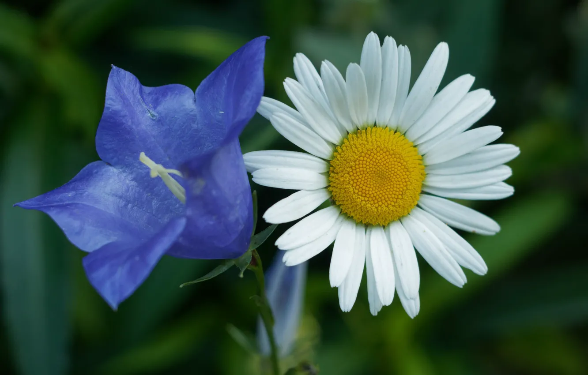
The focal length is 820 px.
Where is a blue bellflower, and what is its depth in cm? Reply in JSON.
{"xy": [163, 175], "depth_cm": 12.4}
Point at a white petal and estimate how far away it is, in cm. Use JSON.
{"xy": [372, 73], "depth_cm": 13.5}
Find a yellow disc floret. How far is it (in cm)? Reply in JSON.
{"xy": [375, 176], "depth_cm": 13.7}
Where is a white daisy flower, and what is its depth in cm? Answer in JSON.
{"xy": [382, 171], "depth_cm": 13.7}
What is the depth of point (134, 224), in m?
0.127
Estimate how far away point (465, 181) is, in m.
0.138
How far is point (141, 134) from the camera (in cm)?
13.1
